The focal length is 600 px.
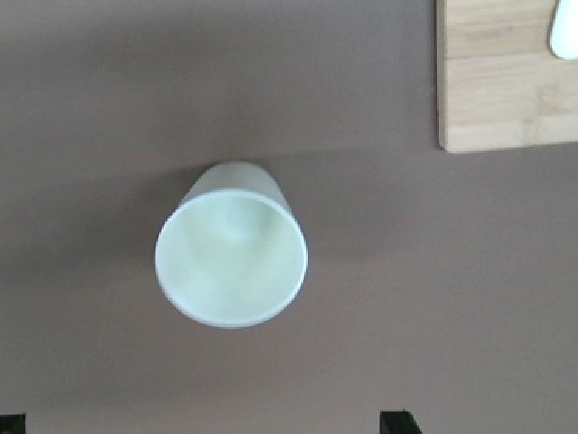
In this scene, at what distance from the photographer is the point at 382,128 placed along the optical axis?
362 mm

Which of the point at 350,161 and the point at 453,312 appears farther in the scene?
the point at 453,312

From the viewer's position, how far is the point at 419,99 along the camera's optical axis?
1.170 ft

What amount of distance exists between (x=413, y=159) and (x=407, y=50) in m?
0.066

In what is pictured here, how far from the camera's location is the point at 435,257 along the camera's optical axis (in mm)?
396

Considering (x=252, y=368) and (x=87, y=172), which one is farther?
(x=252, y=368)

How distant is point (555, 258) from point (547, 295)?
27mm

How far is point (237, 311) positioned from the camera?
31.8 centimetres

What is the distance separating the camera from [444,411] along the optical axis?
0.443 meters

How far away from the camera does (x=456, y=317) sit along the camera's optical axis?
414mm

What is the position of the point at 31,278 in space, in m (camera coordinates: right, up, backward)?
(-0.172, -0.041, -0.389)

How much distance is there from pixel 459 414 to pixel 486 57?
10.08 inches

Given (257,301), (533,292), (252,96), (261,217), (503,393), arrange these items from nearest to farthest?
1. (257,301)
2. (252,96)
3. (261,217)
4. (533,292)
5. (503,393)

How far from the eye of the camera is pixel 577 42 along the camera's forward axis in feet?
1.080

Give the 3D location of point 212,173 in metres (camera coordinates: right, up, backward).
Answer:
(-0.045, 0.025, -0.345)

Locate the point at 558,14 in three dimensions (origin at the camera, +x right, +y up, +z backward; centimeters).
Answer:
(14.3, 10.8, -32.5)

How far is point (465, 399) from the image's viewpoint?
440 millimetres

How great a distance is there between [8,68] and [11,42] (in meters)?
0.015

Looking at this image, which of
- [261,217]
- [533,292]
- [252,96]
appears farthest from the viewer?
[533,292]

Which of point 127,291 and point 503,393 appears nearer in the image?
point 127,291

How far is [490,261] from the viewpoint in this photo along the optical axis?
39.9 cm

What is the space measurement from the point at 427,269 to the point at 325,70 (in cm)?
14.7

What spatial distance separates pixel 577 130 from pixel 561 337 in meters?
0.151
